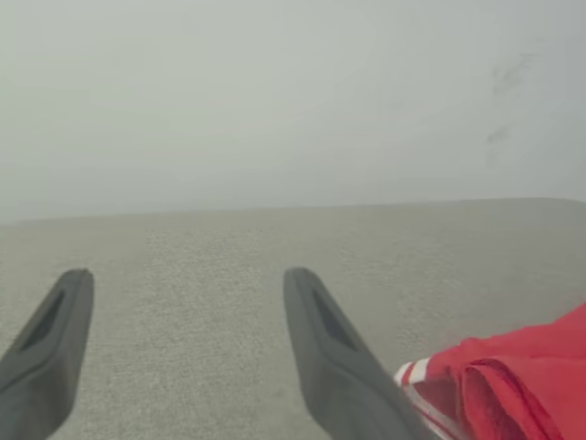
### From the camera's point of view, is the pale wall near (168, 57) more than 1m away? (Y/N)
N

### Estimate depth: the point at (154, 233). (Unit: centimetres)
About 40.1cm from the camera.

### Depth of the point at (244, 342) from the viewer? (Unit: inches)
Somewhere near 11.4in.

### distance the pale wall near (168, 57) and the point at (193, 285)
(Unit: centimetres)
Looks like 34.6cm.

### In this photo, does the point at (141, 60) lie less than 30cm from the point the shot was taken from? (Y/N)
N

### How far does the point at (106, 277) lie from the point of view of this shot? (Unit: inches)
The camera is 12.8in from the point at (106, 277).

